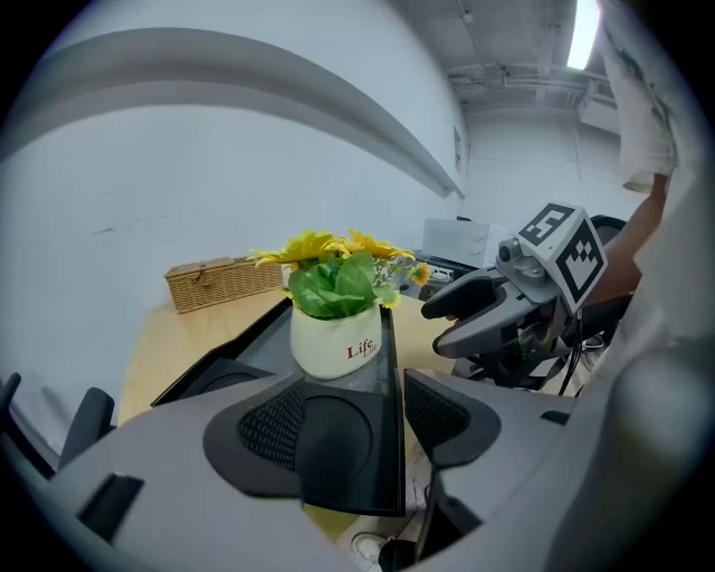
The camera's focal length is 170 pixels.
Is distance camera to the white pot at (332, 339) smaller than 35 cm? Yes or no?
yes
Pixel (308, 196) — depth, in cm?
60.6 cm.
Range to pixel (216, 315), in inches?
The camera is 12.3 in from pixel (216, 315).
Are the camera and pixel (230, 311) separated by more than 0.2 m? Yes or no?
yes
